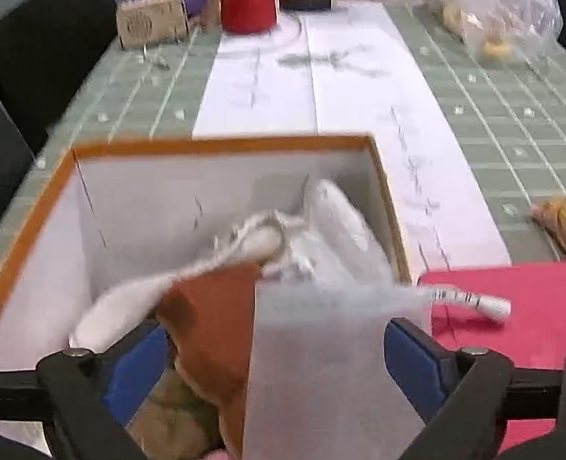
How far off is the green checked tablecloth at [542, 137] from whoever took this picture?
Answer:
52.8 cm.
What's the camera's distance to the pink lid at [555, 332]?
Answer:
19.6 cm.
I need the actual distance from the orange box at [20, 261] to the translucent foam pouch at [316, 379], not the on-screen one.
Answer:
17.9 cm.
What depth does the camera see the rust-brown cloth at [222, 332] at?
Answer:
24.0 cm.
